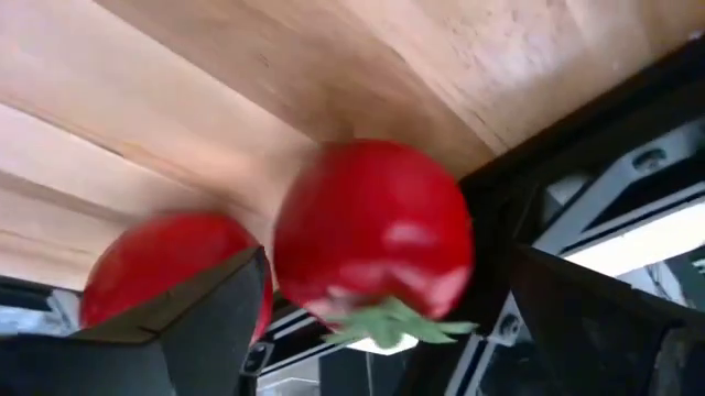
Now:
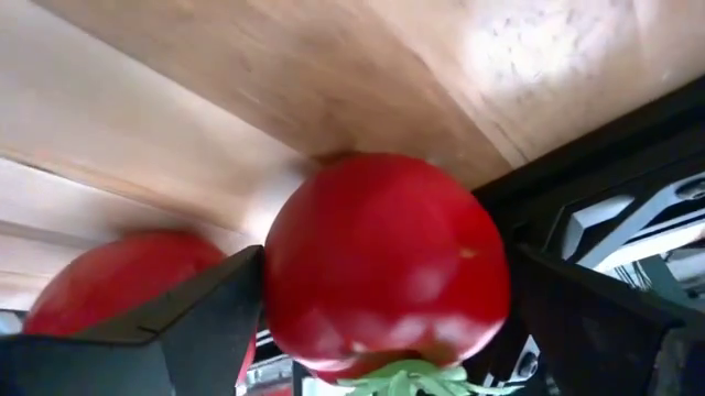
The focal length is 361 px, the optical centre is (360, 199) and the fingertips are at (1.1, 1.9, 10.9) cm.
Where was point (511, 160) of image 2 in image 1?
[493, 146]
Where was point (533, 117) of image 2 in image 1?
[504, 105]
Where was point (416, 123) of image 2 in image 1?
[402, 110]
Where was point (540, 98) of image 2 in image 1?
[506, 87]
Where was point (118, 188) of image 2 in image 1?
[161, 168]
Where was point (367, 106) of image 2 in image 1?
[360, 95]
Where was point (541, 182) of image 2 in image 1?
[519, 163]
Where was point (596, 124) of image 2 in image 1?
[564, 112]
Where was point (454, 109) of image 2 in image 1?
[434, 98]
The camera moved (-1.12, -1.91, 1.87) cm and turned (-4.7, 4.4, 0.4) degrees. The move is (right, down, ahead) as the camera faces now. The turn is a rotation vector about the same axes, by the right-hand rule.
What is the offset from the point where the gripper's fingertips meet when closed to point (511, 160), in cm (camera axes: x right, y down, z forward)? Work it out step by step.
Same point in image 1: (493, 146)
Lens distortion: small
Corrected for the turn = (493, 146) rotated by (4.7, -4.4, -0.4) degrees = (464, 116)
Disparity in x = 464 − 511 = -47 px
Pixels from centre = 464 − 360 = 104 px
Depth = (focal length × move right − pixels from centre × move ahead) / disparity = (361 × (-1.12) − 104 × 1.87) / (-47) = (-404.32 − 194.48) / (-47) = -598.8 / (-47) = 12.7 cm
Right of the camera = (x − centre x) × depth / focal length = (511 − 360) × 12.7 / 361 = 5.3 cm
Down from the camera = (y − centre y) × depth / focal length = (160 − 199) × 12.7 / 361 = -1.4 cm
From the fingertips = (right, down, depth) − fingertips = (5.3, -1.4, 12.7) − (1.1, 1.9, 10.9) = (4.2, -3.3, 1.8) cm
Is that point where the fingertips would close? no
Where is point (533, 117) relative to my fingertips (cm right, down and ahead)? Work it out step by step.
Same point in image 1: (504, 105)
Lens distortion: small
Corrected for the turn = (504, 105) rotated by (4.7, -4.4, -0.4) degrees = (475, 75)
Disparity in x = 475 − 533 = -58 px
Pixels from centre = 475 − 360 = 115 px
Depth = (focal length × move right − pixels from centre × move ahead) / disparity = (361 × (-1.12) − 115 × 1.87) / (-58) = (-404.32 − 215.05) / (-58) = -619.37 / (-58) = 10.7 cm
Right of the camera = (x − centre x) × depth / focal length = (533 − 360) × 10.7 / 361 = 5.1 cm
Down from the camera = (y − centre y) × depth / focal length = (117 − 199) × 10.7 / 361 = -2.4 cm
From the fingertips = (right, down, depth) − fingertips = (5.1, -2.4, 10.7) − (1.1, 1.9, 10.9) = (4.0, -4.3, -0.2) cm
Is that point where the fingertips would close? no
